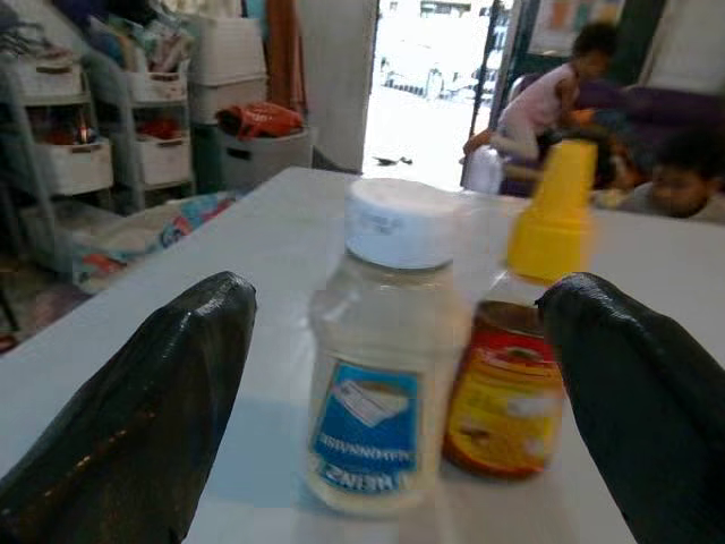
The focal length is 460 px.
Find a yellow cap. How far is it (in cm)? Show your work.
Pixel: (549, 237)
Endpoints: (545, 281), (557, 145)
Apparent size = sqrt((557 - 545)**2 + (281 - 145)**2) = 137 px
Real size ~ 5.8 cm
Distance = focal length * real size / apparent size = 460 * 5.8 / 137 = 19.5 cm
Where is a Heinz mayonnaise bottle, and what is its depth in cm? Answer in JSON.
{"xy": [391, 320], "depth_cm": 16.9}
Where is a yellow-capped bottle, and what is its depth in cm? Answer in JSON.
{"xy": [506, 397], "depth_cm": 20.2}
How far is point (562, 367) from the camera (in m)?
0.10
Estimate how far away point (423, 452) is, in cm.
19.1
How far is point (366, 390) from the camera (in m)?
0.17
